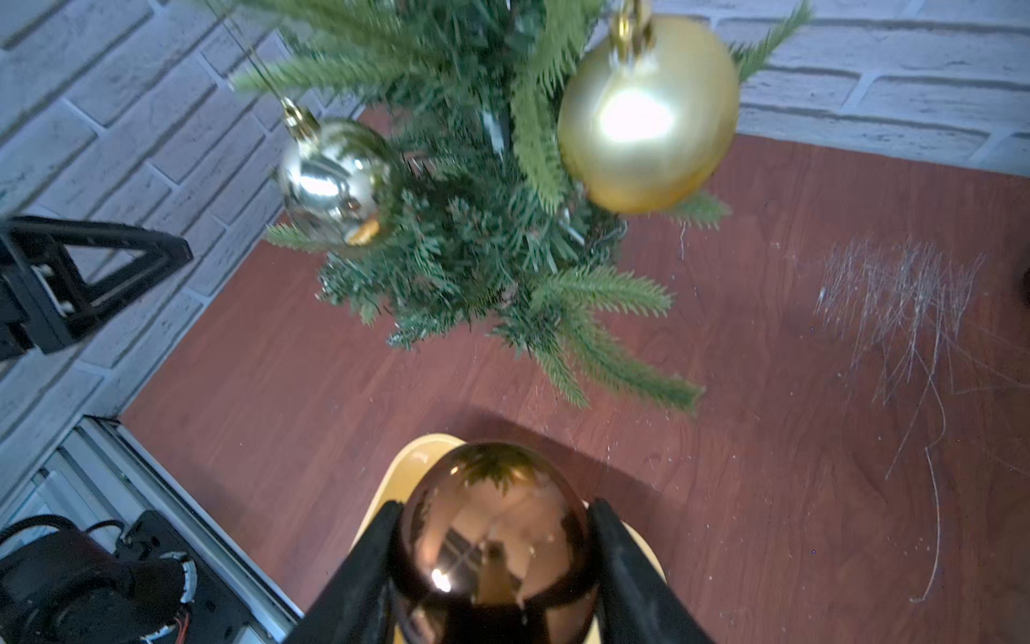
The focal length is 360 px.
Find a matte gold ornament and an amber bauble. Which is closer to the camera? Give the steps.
Matte gold ornament: at (652, 92), depth ~ 10.5 cm
Amber bauble: at (491, 555), depth ~ 6.7 cm
Compare the depths: 6.7 < 10.5
Answer: amber bauble
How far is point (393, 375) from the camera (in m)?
0.443
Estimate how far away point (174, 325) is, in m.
0.573
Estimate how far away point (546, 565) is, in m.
0.068
